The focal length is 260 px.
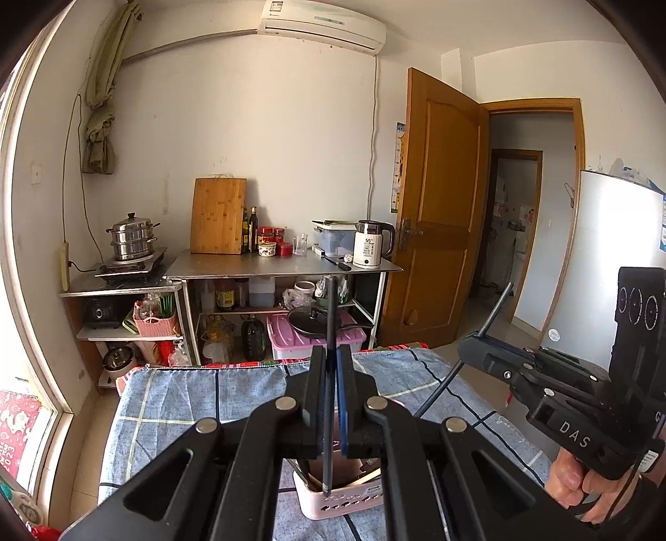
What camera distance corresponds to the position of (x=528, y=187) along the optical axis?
2416 millimetres

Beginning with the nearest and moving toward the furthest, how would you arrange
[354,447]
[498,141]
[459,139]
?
[354,447]
[459,139]
[498,141]

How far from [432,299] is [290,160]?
4.344 feet

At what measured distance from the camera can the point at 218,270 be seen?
1.123m

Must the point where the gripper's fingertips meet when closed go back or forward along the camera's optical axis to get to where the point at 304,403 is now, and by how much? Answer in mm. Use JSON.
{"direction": "back", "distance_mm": 49}

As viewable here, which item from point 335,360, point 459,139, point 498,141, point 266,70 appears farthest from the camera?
point 498,141

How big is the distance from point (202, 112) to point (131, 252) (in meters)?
0.895

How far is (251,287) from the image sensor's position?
1460 mm

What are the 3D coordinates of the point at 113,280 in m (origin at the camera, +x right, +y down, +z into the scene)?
(-1.015, -0.029, 0.889)

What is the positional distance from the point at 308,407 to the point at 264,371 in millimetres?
504

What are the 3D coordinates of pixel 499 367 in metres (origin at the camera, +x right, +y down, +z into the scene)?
(0.102, 0.049, 0.124)

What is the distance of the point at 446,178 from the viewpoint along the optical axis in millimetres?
1399

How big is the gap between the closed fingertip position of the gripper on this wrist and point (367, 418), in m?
0.056

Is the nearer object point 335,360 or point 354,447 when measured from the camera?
point 354,447

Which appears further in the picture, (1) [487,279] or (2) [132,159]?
(1) [487,279]

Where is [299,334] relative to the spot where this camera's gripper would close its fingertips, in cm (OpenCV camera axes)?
(-16.5, 23.0, 126.6)

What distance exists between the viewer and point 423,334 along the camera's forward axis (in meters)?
1.822

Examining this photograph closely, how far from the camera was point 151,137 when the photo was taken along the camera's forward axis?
1.045 meters

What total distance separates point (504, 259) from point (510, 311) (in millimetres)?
1189

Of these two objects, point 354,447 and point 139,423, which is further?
point 139,423

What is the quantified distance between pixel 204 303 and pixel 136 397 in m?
1.044

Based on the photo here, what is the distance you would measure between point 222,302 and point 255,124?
42.57 inches

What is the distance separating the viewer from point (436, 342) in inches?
75.49

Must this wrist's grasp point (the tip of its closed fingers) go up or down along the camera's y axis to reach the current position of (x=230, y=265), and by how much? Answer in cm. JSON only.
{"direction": "up", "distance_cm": 14.0}

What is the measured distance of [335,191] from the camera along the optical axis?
156.7 cm

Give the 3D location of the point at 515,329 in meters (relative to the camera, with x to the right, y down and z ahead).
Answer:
(2.113, 0.490, 2.308)

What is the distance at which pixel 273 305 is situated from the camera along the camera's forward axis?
1534mm
